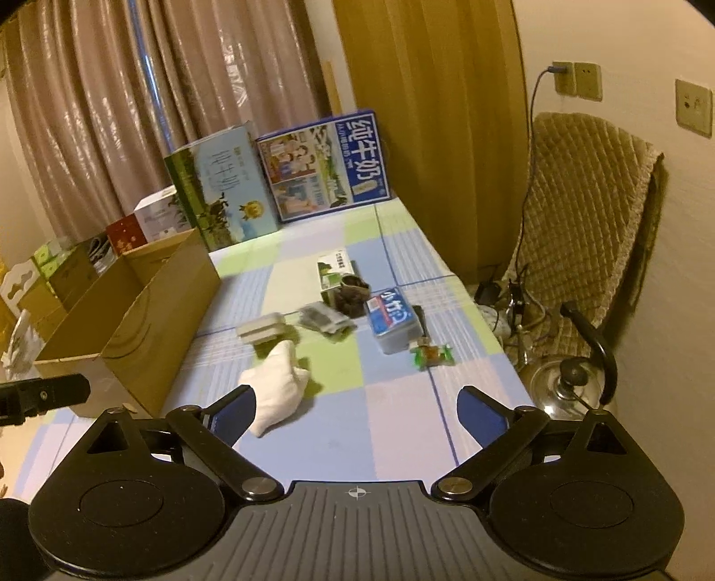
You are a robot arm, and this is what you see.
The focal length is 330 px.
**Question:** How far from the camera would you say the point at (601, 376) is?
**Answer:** 17.4 inches

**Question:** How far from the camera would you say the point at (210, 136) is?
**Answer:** 25.0 inches

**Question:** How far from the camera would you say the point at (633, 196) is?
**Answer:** 17.5 inches

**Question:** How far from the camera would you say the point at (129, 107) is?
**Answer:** 45.6 inches

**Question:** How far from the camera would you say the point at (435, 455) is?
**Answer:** 11.3 inches

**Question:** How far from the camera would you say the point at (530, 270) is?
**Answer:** 35.4 inches

